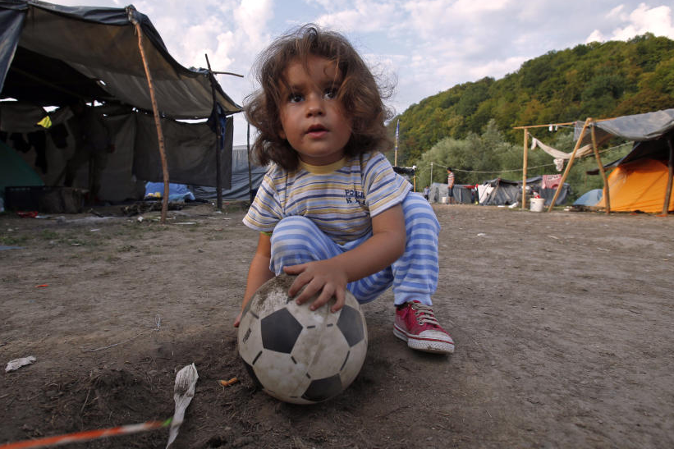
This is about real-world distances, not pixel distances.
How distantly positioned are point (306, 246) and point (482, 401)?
0.80 meters

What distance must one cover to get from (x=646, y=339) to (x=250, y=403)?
5.81 ft

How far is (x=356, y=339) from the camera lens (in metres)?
1.20

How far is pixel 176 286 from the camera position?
2.38 metres

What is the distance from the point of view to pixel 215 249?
12.6 ft

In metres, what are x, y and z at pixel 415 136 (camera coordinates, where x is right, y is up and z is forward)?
(12.26, 13.94, 58.52)

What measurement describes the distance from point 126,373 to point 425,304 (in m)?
1.22

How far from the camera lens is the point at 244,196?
13.2 m

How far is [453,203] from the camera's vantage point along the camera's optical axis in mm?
24777

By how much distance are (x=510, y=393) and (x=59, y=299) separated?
7.53ft

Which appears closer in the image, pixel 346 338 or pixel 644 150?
pixel 346 338

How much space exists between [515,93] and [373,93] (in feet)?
186

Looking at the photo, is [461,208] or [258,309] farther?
[461,208]

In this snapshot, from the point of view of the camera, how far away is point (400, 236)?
4.60ft

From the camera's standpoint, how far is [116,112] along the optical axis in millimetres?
8745

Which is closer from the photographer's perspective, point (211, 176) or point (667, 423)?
point (667, 423)

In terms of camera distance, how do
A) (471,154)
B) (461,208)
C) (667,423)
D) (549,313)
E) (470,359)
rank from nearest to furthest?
(667,423) < (470,359) < (549,313) < (461,208) < (471,154)

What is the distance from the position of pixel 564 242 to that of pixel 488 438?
4783 millimetres

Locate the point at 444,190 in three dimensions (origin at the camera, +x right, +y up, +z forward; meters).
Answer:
(7.47, 2.45, 26.24)

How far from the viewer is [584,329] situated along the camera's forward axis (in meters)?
1.87

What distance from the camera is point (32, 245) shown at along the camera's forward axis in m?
3.52

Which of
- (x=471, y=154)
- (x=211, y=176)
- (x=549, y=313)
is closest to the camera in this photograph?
(x=549, y=313)

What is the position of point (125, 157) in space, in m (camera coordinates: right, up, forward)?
(-5.36, 1.70, 8.87)
